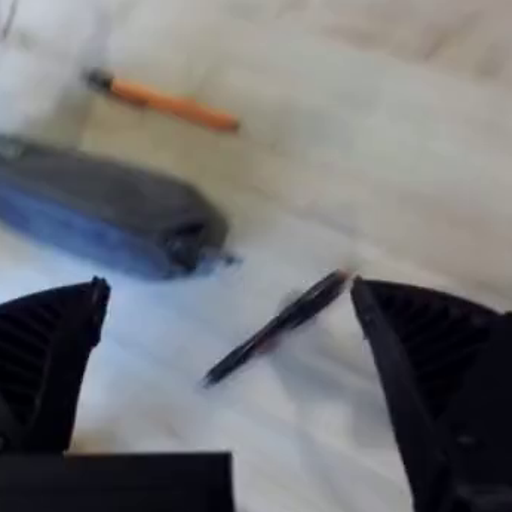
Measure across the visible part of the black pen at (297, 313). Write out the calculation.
Physical size ~ 13.5 cm
Endpoints: (206, 385), (347, 274)
Size in pixels = sqrt((347 - 206)**2 + (385 - 274)**2) = 179 px
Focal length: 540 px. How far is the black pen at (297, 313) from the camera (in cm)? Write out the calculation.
Depth = focal length * physical size / size in pixels = 540 * 13.5 / 179 = 40.7 cm
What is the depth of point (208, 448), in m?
0.418
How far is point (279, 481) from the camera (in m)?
0.399
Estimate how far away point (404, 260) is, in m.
0.382
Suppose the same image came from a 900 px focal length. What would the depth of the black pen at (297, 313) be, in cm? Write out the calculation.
Depth = focal length * physical size / size in pixels = 900 * 13.5 / 179 = 67.9 cm
